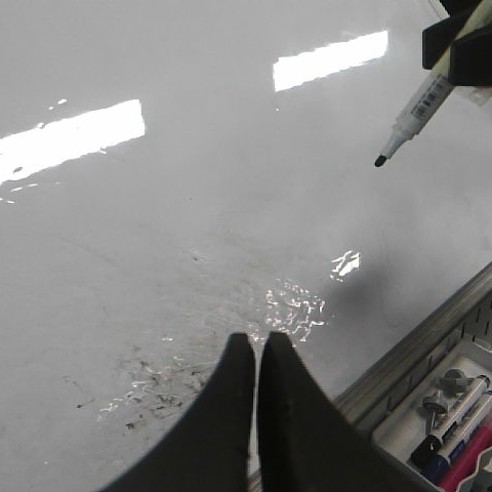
In this picture, how far from the camera is the marker at (425, 450), in millimetres? Return JSON. -> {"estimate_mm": 478}
how do i move the hand so it points straight at the marker at (425, 450), left/right and up/down
[millimetres] Return JSON. Positive means right and down. -> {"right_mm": 163, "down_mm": 293}
